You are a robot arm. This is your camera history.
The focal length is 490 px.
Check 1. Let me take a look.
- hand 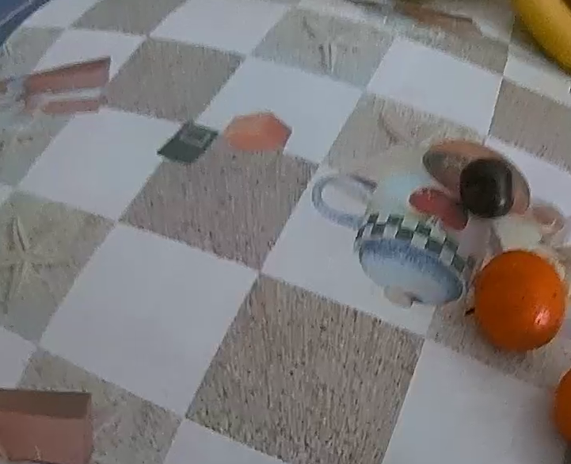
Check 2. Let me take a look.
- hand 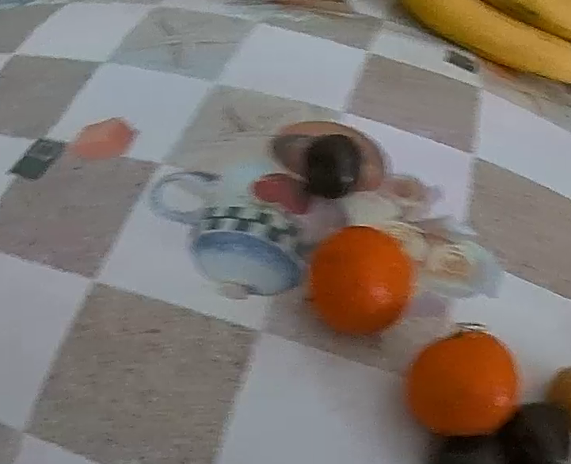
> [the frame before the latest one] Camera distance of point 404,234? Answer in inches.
7.8
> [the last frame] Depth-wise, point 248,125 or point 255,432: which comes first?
point 255,432
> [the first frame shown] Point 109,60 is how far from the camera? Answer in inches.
10.6
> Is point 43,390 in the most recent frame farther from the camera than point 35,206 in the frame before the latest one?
No
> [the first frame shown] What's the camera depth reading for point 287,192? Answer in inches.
8.2
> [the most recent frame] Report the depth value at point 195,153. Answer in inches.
8.5
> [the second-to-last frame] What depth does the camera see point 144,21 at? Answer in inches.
11.4
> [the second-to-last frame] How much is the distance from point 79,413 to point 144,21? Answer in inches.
9.7
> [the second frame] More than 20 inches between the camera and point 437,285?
No
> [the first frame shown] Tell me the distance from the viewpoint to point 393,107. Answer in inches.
9.6
